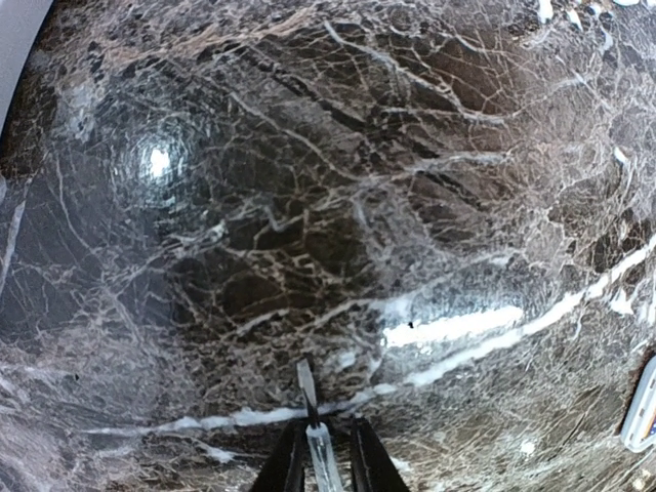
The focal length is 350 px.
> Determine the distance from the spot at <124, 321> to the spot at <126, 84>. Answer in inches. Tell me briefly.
The straight-line distance between the spot at <124, 321> and the spot at <126, 84> is 2.4 in.
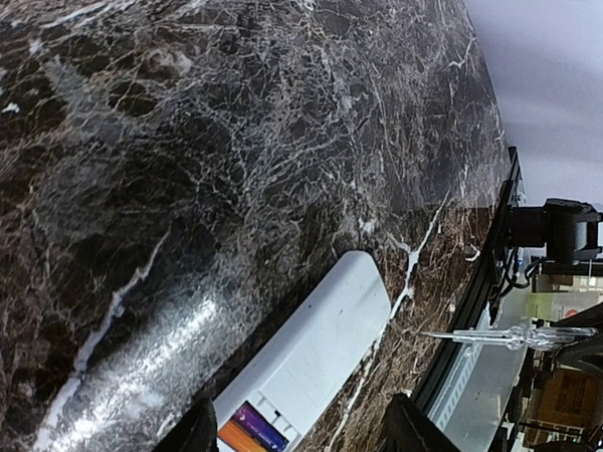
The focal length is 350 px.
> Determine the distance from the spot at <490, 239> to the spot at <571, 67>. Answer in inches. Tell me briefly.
The straight-line distance between the spot at <490, 239> and the spot at <571, 67> is 13.9 in.
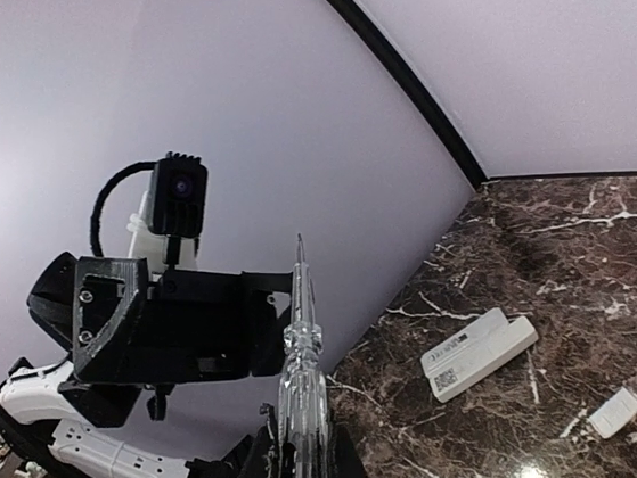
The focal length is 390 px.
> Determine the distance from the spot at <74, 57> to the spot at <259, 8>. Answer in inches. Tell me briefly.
The straight-line distance between the spot at <74, 57> and the spot at <259, 8> is 13.4 in.
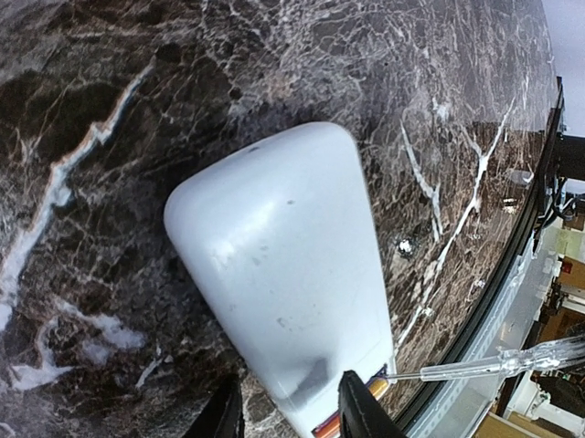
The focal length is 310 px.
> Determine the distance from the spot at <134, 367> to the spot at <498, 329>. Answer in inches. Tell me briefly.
The straight-line distance between the spot at <134, 367> and the spot at <498, 329> is 14.9 in.
